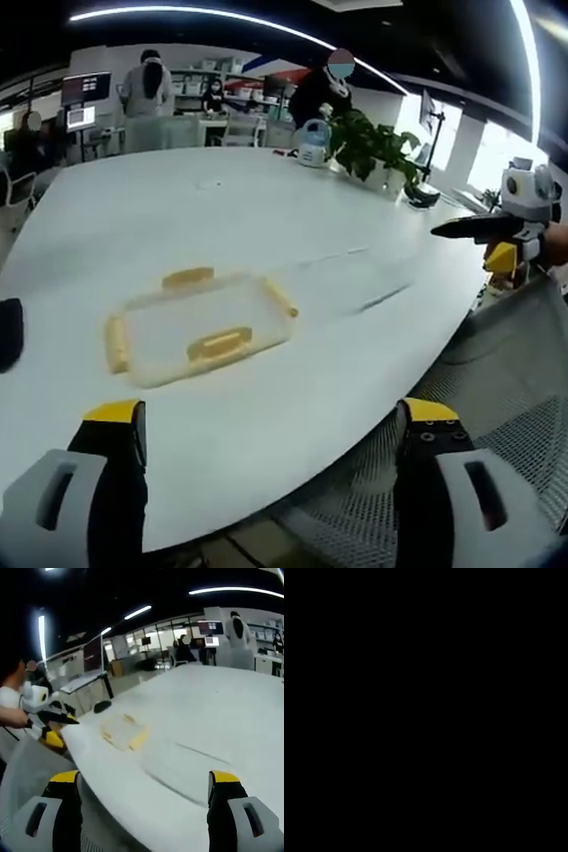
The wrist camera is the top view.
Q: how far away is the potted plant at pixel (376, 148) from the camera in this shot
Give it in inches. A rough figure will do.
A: In camera coordinates, the potted plant at pixel (376, 148) has a depth of 30 in.
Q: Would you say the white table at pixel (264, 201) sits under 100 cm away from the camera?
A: Yes.
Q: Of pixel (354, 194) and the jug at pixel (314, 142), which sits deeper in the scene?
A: Of pixel (354, 194) and the jug at pixel (314, 142), the more remote from the camera is the jug at pixel (314, 142).
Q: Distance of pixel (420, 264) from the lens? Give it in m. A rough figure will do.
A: The estimated depth of pixel (420, 264) from the camera is 0.46 m.
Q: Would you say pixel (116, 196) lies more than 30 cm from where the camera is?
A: Yes.
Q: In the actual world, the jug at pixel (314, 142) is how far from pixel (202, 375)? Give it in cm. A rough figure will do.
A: In the real scene, the jug at pixel (314, 142) and pixel (202, 375) are separated by 102 cm, point to point.
